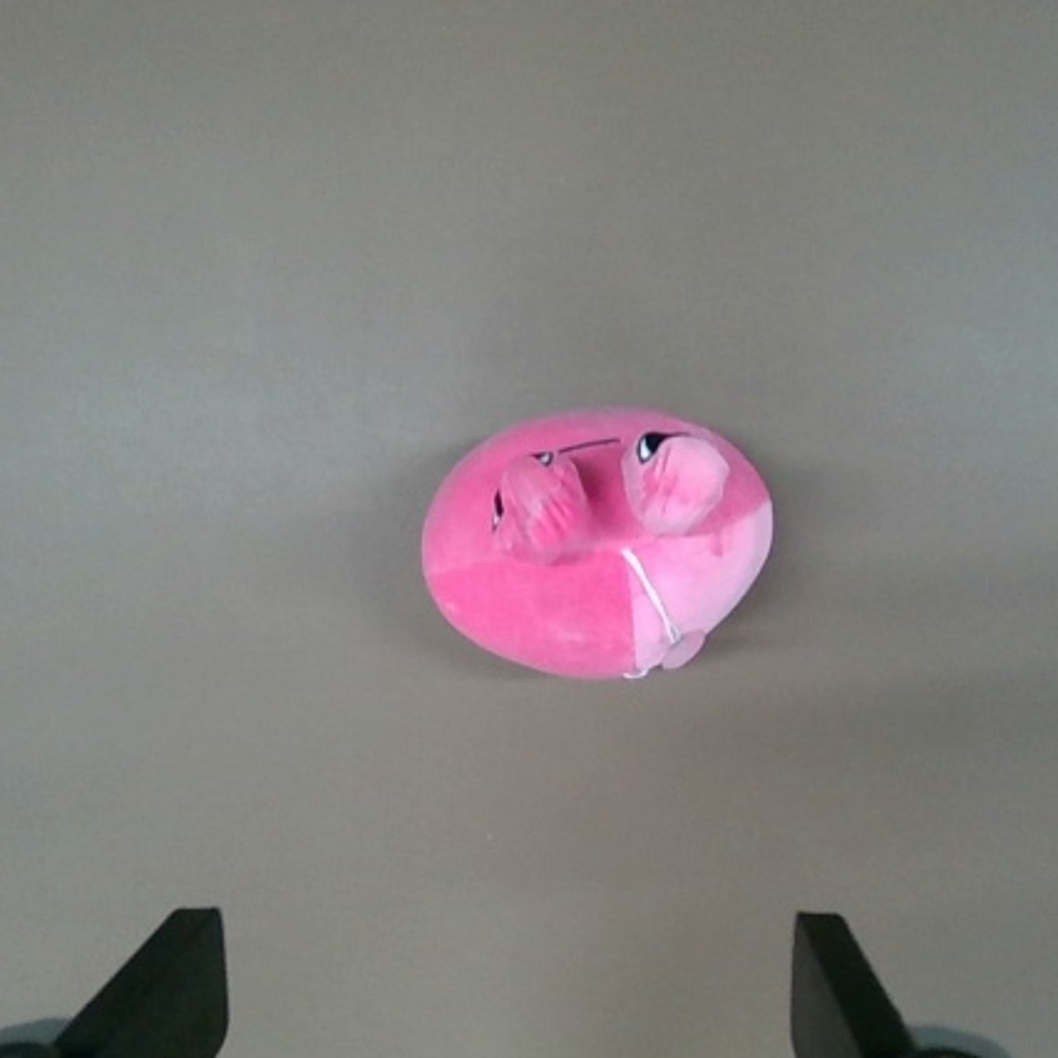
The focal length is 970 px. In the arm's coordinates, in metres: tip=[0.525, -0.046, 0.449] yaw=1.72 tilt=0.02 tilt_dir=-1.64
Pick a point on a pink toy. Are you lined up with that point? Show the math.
Pink toy: at (597, 540)
Where the gripper would land: (566, 667)
Gap right in the picture ≈ 0.017 m
Gap up in the picture ≈ 0.068 m
Picture right, in the arm's axes = (cos(yaw), sin(yaw)) = (cos(1.72), sin(1.72)) = (-0.149, 0.989)
Picture up, in the arm's axes = (-sin(yaw), cos(yaw)) = (-0.989, -0.149)
Move = gap right × picture right + gap up × picture up = 0.017 × (-0.149, 0.989) + 0.068 × (-0.989, -0.149) = (-0.070, 0.007) m
Goal = tip + move = (0.525, -0.046) + (-0.070, 0.007) = (0.455, -0.039) m
Distance to move = √((-0.070)² + 0.007²) = 0.070 m
Lined up (within 0.02 m)? 0.070 ≥ 0.02, so no
